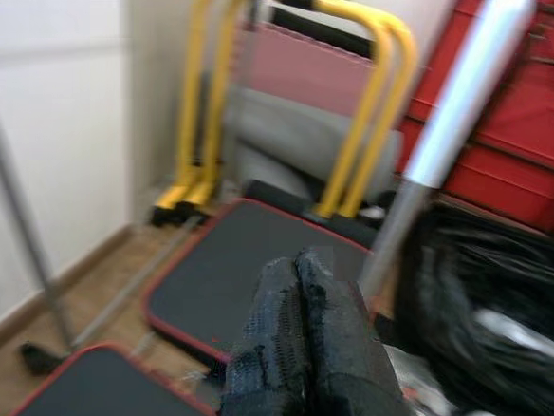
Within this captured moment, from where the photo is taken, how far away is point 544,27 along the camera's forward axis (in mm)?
1059

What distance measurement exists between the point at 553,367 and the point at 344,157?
0.739 m

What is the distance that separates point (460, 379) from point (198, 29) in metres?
1.133

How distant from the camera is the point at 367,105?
41.95 inches

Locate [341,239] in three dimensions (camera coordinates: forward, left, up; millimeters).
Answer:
(660, -113, -54)

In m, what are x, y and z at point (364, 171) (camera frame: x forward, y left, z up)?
(1.216, -0.281, 0.117)

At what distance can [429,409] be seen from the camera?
908 mm

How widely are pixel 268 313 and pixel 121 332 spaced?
96.1 cm

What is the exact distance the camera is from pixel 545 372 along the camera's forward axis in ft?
2.926

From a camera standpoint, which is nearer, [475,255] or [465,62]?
[465,62]

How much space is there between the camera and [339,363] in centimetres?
6.3

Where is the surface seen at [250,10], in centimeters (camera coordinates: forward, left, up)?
(89.2, 6.1, 46.5)

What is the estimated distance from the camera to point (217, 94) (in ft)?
3.912

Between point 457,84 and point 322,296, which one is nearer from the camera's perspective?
point 322,296

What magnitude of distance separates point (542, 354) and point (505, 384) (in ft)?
0.401

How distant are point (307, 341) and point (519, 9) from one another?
0.923ft

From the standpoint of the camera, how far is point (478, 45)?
0.866 ft

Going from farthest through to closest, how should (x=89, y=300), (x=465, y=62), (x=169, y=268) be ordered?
(x=89, y=300) → (x=169, y=268) → (x=465, y=62)

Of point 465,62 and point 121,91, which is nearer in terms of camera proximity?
point 465,62

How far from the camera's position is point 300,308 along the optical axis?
78 mm

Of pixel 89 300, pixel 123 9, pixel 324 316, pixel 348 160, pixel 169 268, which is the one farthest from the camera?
pixel 348 160

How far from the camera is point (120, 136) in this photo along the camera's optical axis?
0.964 meters

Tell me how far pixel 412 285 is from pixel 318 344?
1.024 meters
